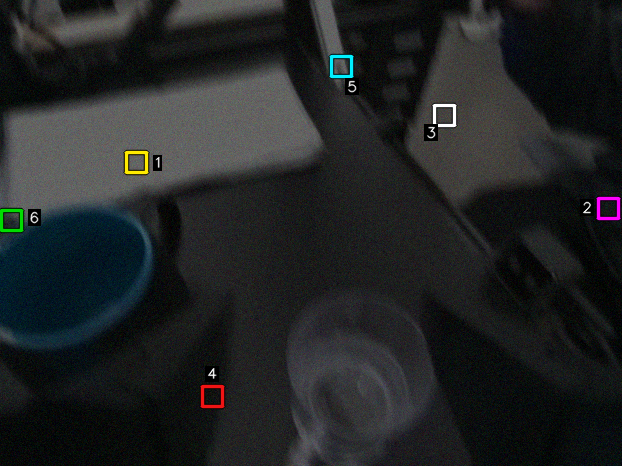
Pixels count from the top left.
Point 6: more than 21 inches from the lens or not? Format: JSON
{"value": false}
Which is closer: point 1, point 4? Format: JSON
{"value": "point 4"}
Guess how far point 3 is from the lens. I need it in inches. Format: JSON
{"value_in": 72.5}
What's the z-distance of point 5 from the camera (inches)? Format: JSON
{"value_in": 20.4}
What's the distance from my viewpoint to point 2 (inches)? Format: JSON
{"value_in": 23.8}
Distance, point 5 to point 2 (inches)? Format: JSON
{"value_in": 16.8}
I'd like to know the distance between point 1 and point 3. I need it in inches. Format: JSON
{"value_in": 66.2}
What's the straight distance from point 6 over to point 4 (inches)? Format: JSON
{"value_in": 14.3}
